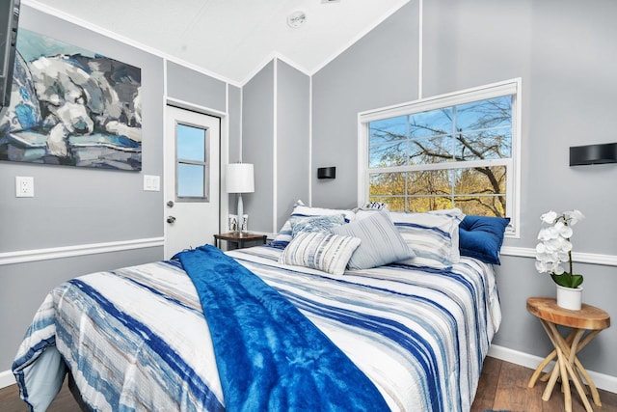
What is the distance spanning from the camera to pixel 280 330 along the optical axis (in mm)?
828

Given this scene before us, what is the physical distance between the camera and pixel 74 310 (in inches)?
48.6

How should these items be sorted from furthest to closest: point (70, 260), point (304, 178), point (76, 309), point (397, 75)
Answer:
point (304, 178), point (397, 75), point (70, 260), point (76, 309)

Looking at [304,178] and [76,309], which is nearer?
[76,309]

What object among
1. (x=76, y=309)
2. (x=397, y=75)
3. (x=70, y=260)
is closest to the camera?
(x=76, y=309)

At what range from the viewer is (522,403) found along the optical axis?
1688 mm

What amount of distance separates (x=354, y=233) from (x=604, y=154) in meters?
1.56

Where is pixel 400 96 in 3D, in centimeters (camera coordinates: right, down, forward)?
(83, -99, 262)

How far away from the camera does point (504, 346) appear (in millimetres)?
2172

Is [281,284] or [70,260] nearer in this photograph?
[281,284]

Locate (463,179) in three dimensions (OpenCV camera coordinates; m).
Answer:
(1.30, -0.22, 2.43)

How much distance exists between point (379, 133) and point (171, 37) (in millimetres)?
2070

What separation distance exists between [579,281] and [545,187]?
25.3 inches

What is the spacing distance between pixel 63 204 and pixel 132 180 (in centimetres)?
50

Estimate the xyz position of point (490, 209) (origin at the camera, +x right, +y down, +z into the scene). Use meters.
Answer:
(1.45, 0.03, 2.31)

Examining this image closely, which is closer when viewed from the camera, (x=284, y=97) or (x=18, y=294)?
(x=18, y=294)

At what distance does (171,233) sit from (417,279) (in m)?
2.32

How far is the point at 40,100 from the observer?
1.95 metres

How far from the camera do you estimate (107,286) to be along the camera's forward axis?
1.29 metres

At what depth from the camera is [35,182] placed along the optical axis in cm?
197

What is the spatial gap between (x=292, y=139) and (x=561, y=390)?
9.48ft

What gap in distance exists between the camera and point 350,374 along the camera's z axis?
25.8 inches

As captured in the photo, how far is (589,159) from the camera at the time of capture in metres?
1.78
